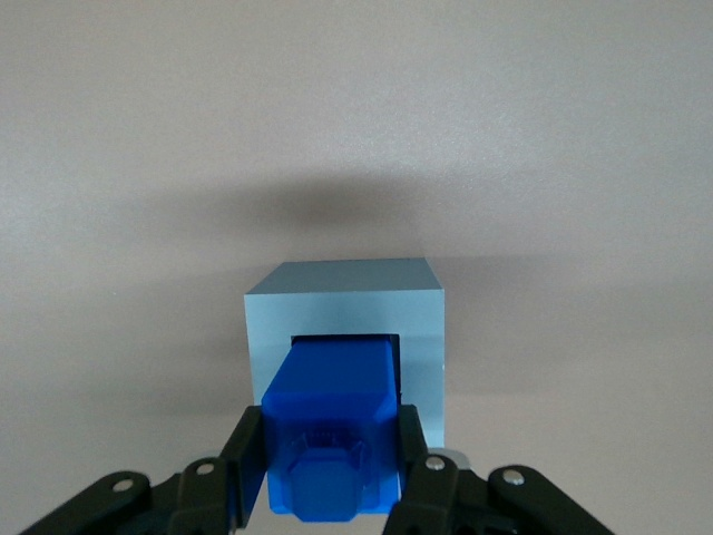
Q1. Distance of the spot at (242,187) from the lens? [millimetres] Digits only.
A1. 267

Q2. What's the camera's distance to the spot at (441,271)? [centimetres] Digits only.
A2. 27.2

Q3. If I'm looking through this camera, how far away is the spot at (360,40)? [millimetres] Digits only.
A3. 249

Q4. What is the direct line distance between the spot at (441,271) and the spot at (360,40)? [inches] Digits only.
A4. 5.7

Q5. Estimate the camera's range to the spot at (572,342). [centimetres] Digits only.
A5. 27.7

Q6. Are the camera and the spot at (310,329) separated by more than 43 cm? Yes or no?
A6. no

